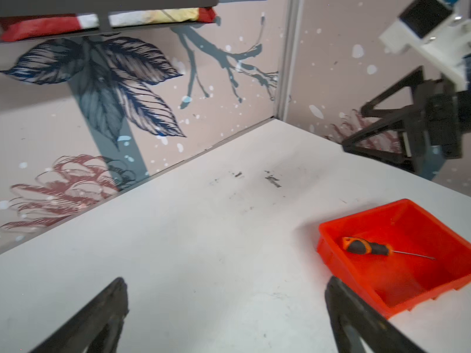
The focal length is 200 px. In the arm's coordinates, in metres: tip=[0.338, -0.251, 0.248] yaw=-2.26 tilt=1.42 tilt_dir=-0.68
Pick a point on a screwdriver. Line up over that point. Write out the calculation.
Screwdriver: at (356, 245)
Spot straight below the gripper: below the image
Error right in the image ≈ 0.216 m
Error up in the image ≈ 0.153 m
Image right, in the arm's axes = (cos(yaw), sin(yaw)) = (cos(-2.26), sin(-2.26)) = (-0.636, -0.772)
Image up, in the arm's axes = (-sin(yaw), cos(yaw)) = (0.772, -0.636)
Move = error right × image right + error up × image up = 0.216 × (-0.636, -0.772) + 0.153 × (0.772, -0.636) = (-0.019, -0.264) m
Goal = tip + move = (0.338, -0.251) + (-0.019, -0.264) = (0.319, -0.515) m
Distance to move = √((-0.019)² + (-0.264)²) = 0.265 m
Lined up to begin with (within 0.02 m)? 0.265 ≥ 0.02, so no
